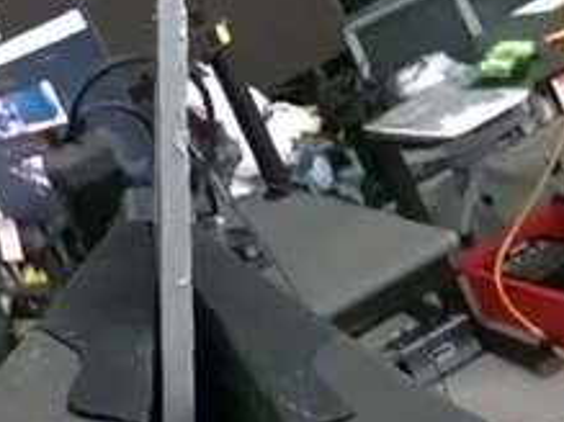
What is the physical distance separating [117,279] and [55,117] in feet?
3.746

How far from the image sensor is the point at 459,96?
2461 mm

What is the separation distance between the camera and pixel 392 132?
7.907 feet

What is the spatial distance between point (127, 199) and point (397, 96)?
2233 millimetres

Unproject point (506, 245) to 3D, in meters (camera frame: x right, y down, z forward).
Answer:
(0.671, 0.096, 2.844)

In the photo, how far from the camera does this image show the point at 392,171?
2565mm

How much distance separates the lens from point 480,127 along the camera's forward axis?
2236 millimetres

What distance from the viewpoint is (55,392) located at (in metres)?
0.063

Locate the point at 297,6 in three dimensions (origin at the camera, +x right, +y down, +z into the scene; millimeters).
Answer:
(59, -833, 3411)

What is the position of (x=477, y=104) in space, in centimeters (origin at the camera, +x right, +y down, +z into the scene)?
(49.9, -28.9, 234.5)

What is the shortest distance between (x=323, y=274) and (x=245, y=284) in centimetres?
113.7

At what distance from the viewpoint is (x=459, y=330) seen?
2772 mm

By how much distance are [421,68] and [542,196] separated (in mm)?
754

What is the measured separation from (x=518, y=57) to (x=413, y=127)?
0.366 metres

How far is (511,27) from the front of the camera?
115.79 inches

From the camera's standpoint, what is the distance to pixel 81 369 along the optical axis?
66 mm

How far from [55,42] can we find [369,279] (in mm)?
523

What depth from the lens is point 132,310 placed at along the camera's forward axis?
7.9cm
